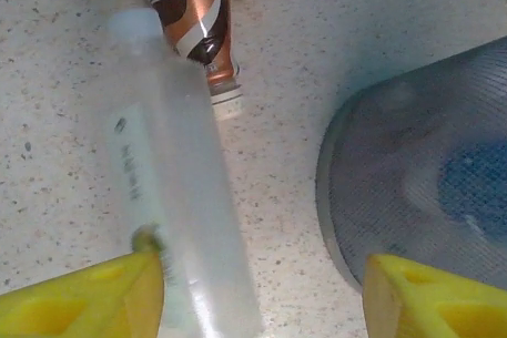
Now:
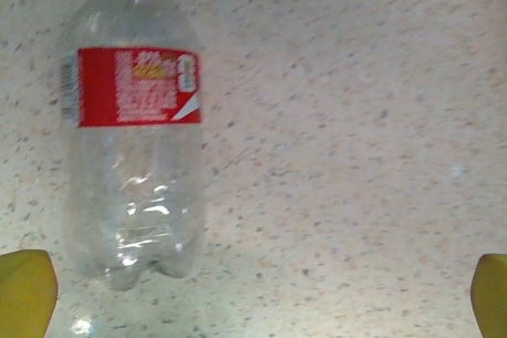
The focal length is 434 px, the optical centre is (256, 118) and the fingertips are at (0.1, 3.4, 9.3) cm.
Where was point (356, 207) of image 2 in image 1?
[44, 244]
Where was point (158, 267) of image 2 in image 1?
out of view
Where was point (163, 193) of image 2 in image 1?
out of view
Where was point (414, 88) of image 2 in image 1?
[48, 107]
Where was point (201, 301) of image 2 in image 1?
out of view
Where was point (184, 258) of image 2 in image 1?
out of view
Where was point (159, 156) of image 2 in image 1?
out of view
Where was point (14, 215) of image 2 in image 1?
out of view
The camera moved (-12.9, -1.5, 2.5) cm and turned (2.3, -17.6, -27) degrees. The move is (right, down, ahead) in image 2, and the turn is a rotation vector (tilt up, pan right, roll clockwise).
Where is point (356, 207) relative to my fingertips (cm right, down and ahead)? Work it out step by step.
Match in image 1: (44, 244)
Lens distortion: small
Without the rotation = (44, 244) rotated by (-2.3, 17.6, 27) degrees = (153, 177)
Disparity in x = 153 - 356 = -203 px
Pixels from centre = 153 - 256 = -103 px
Depth = (focal length * move right - pixels from centre * move ahead) / disparity = (434 * (-12.9) - (-103) * 2.5) / (-203) = (-5598.6 - (-257.5)) / (-203) = -5341.1 / (-203) = 26.3 cm
Right of the camera = (x - centre x) * depth / focal length = (356 - 256) * 26.3 / 434 = 6.1 cm
Down from the camera = (y - centre y) * depth / focal length = (207 - 118) * 26.3 / 434 = 5.4 cm
From the fingertips = (right, down, depth) - fingertips = (6.1, 5.4, 26.3) - (0.1, 3.4, 9.3) = (6.0, 2.0, 17.0) cm
Between the fingers? no
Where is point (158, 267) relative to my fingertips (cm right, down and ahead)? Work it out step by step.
Match in image 1: out of view, so can't triangulate
Depth by eye: about 18.1 cm
Right of the camera = (x - centre x) * depth / focal length = (158 - 256) * 18.1 / 434 = -4.1 cm
Down from the camera = (y - centre y) * depth / focal length = (267 - 118) * 18.1 / 434 = 6.2 cm
From the fingertips = (right, down, depth) - fingertips = (-4.1, 6.2, 18.1) - (0.1, 3.4, 9.3) = (-4.2, 2.8, 8.8) cm
Between the fingers? no
